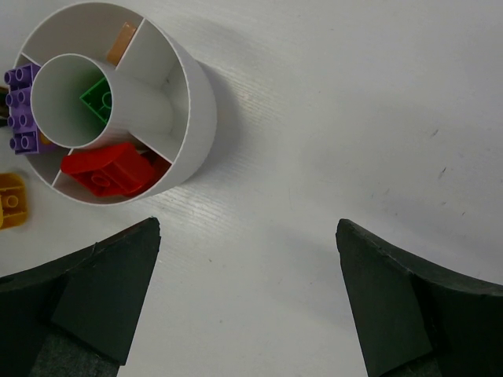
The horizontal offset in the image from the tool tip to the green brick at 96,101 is 12.1 cm left.
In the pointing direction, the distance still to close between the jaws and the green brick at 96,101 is 12.0 cm.
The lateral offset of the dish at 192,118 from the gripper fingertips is 4.2 cm left.
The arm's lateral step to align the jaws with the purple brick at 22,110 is 16.9 cm left.
